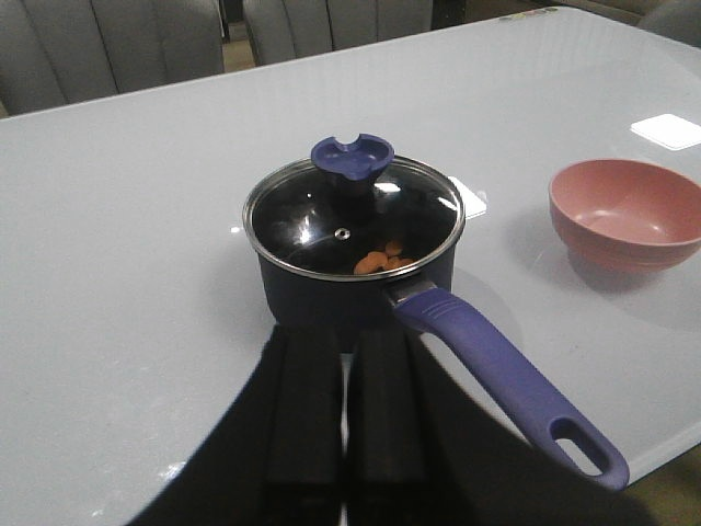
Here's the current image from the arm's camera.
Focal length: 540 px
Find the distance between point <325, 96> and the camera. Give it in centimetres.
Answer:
79.8 cm
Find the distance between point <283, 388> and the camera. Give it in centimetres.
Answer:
9.1 cm
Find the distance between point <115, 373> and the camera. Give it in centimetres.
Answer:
41.3 cm
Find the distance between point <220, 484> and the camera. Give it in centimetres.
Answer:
6.8 cm
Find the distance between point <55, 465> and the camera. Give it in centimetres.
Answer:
35.6 cm
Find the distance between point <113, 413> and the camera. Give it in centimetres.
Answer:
38.5 cm
